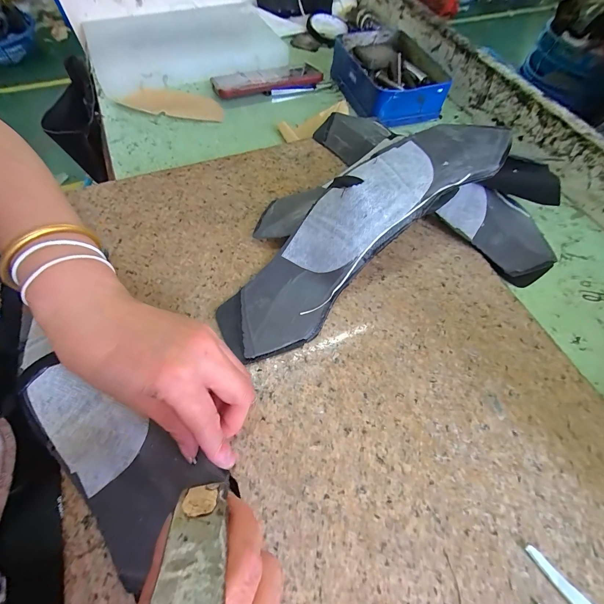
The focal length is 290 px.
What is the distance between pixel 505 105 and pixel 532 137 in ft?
0.20

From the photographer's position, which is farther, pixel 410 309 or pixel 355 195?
pixel 410 309

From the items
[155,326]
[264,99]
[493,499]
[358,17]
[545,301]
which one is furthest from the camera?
[358,17]

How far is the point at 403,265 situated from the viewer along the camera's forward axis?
28.8cm

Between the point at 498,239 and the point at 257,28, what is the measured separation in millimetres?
536

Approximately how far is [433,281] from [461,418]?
0.12 meters

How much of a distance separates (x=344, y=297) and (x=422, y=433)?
125 millimetres

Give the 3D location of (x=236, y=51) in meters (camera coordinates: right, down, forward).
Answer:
(-0.109, -0.418, 0.486)

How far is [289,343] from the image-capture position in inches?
9.50

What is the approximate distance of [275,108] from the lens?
452 mm

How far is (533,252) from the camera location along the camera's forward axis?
306mm

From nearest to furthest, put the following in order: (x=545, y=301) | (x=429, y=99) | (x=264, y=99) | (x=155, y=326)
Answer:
(x=155, y=326) → (x=545, y=301) → (x=429, y=99) → (x=264, y=99)

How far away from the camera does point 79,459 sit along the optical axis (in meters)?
0.19

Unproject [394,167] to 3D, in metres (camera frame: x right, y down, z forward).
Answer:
(0.080, -0.115, 0.250)

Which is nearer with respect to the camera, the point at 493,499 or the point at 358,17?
the point at 493,499

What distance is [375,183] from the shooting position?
23.9cm

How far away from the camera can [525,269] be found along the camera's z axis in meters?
0.30

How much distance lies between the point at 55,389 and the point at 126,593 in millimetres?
127

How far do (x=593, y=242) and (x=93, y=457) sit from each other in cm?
52.7

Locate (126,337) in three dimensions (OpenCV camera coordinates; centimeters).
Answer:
(-9.5, 1.9, 15.8)

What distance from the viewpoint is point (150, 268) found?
275 millimetres

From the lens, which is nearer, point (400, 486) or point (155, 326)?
point (155, 326)

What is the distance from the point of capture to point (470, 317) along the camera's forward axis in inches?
10.34
